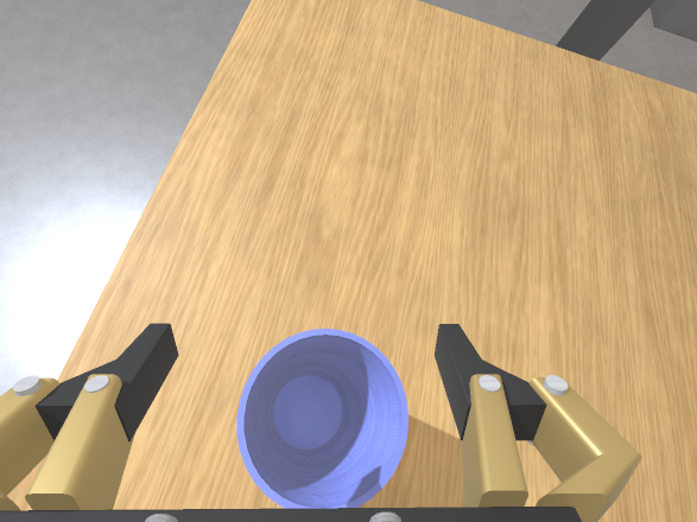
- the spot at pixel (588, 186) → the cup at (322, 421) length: 35.8 centimeters.
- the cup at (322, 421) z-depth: 26.3 centimeters.
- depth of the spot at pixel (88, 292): 107.6 centimeters.
